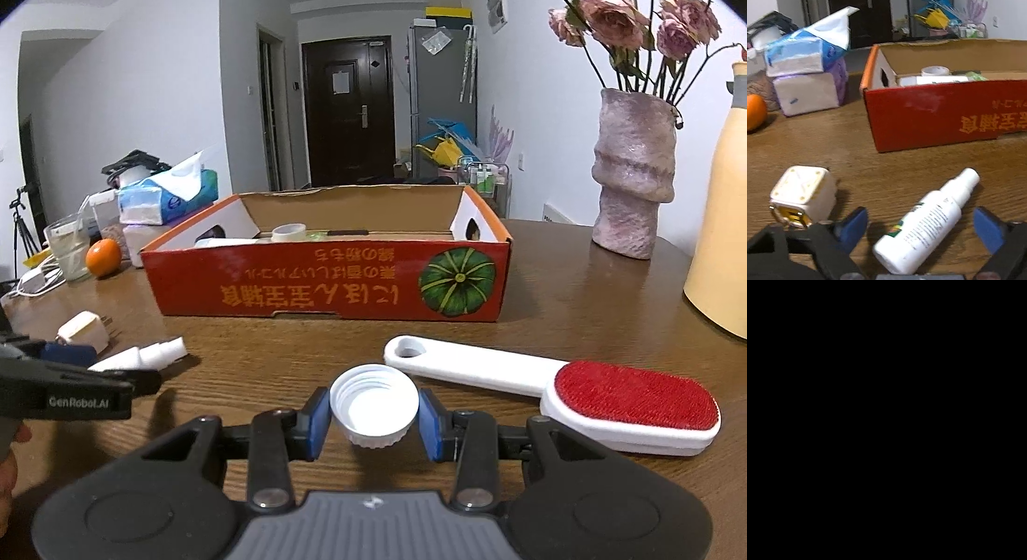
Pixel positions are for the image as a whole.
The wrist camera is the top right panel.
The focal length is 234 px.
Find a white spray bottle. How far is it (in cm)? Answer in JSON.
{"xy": [927, 221], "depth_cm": 13.9}
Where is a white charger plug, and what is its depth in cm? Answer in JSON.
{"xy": [803, 194], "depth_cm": 15.3}
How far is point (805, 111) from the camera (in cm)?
33.1
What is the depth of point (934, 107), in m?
0.213
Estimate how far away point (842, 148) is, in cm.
25.3
